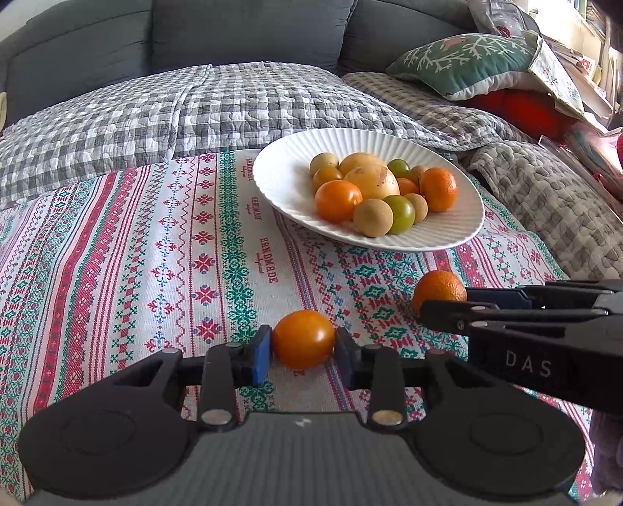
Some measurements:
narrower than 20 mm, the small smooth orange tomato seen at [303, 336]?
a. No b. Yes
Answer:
a.
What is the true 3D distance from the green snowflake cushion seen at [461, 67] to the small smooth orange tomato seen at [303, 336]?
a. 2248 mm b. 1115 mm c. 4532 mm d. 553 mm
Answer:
d.
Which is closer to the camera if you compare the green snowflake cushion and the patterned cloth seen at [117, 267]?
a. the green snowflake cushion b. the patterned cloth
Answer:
b.
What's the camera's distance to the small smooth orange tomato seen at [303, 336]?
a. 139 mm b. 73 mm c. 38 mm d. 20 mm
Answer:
a.
